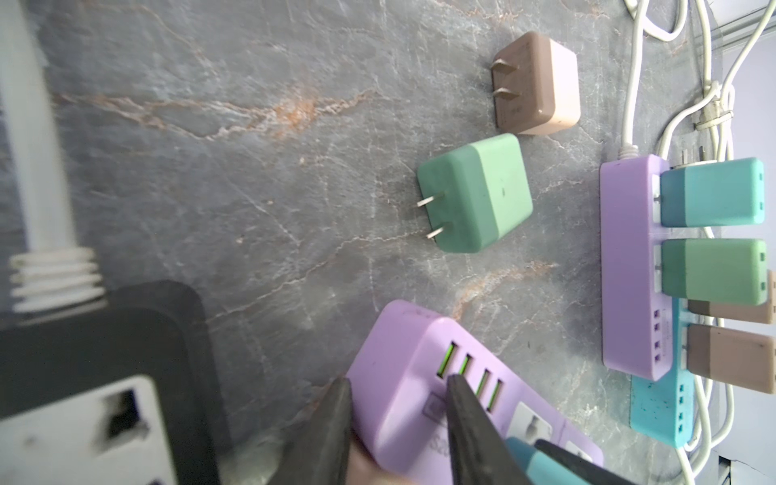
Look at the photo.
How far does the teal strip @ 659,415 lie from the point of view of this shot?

The teal strip @ 659,415 sits about 23.7 cm away.

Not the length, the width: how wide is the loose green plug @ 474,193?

Something like 4.9 cm.

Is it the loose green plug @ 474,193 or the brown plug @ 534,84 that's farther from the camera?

I think the brown plug.

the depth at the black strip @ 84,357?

It's 5.1 cm away.

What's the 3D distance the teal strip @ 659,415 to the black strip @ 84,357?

Around 36.5 cm.

